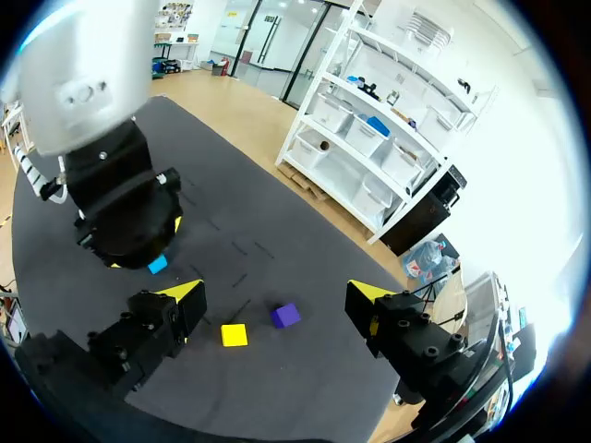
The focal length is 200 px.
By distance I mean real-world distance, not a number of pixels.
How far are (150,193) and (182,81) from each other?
11.299 feet

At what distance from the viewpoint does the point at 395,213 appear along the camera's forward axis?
136.8cm

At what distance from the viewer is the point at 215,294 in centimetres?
26.8

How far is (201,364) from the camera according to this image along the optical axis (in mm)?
192

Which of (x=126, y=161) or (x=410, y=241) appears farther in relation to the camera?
(x=410, y=241)

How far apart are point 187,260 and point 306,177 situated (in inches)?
59.57

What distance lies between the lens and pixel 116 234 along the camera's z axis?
0.09 metres

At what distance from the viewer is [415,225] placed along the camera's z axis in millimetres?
1352

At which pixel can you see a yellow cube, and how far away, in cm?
(233,335), 21.4 cm

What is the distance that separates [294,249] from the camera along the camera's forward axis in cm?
37.5

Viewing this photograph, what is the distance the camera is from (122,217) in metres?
0.10

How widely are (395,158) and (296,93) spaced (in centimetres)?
244.1

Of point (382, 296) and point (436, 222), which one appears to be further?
point (436, 222)

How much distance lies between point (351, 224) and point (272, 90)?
2791 mm

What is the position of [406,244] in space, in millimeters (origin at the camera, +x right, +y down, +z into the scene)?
(1108, 260, 1482)

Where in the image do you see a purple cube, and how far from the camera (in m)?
(284, 315), 0.257 m

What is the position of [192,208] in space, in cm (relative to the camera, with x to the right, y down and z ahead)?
(-17.3, -1.3, 34.7)

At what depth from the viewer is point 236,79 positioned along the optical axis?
3066 mm

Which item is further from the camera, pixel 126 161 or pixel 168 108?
pixel 168 108
